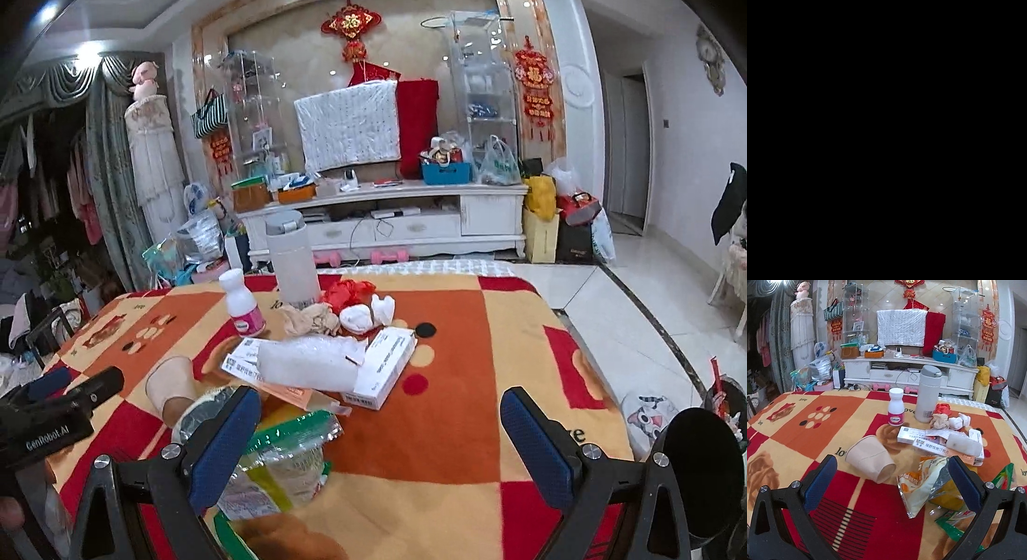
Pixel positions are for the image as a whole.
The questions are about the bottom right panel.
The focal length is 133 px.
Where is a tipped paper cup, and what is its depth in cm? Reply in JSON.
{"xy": [871, 459], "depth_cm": 23.9}
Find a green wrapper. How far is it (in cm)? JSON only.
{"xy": [950, 523], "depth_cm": 16.0}
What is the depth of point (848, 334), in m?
1.72
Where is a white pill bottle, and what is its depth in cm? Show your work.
Pixel: (896, 407)
Edge pixels: (895, 426), (897, 387)
Size in the image = sqrt((897 - 895)^2 + (426 - 387)^2) = 39 px
True size ≈ 11.4 cm
Depth = focal length * true size / size in the image = 133 * 11.4 / 39 = 38.9 cm
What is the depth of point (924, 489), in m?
0.17
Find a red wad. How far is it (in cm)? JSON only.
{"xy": [943, 409], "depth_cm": 41.3}
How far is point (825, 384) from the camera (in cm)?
179.4
